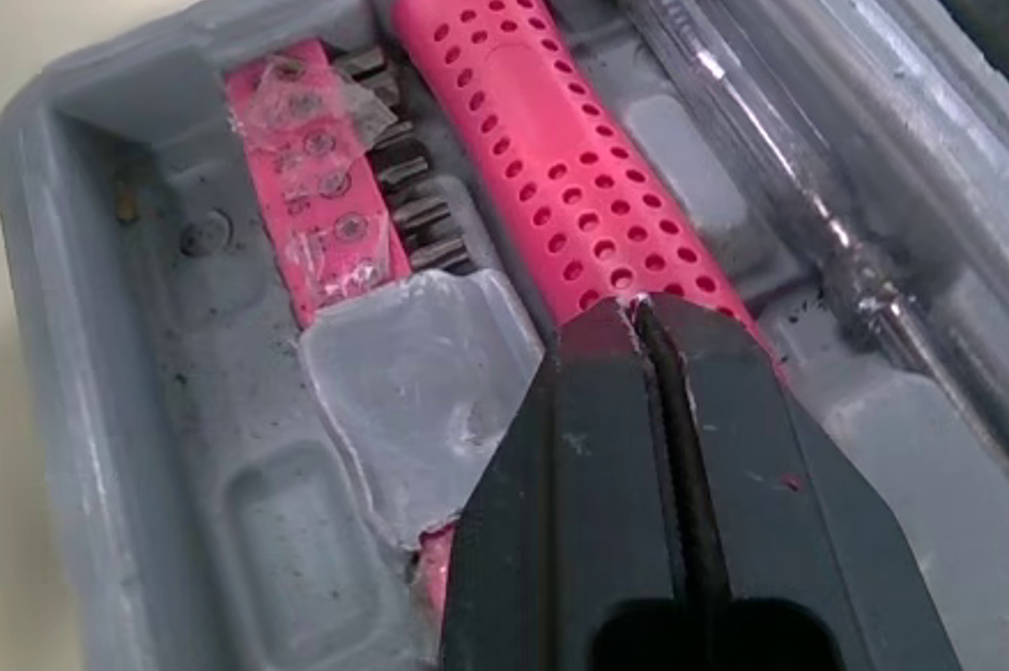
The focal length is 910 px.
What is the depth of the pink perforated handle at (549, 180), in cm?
12.2
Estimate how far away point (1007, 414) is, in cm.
10.3
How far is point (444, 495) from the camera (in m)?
0.097
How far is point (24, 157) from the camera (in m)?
0.119
